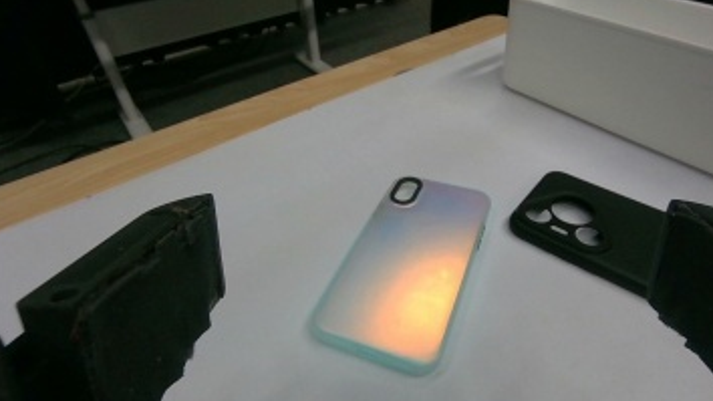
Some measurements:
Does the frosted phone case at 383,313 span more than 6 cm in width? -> yes
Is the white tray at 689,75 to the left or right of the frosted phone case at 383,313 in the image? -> right
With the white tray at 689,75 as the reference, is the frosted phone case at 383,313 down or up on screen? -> down
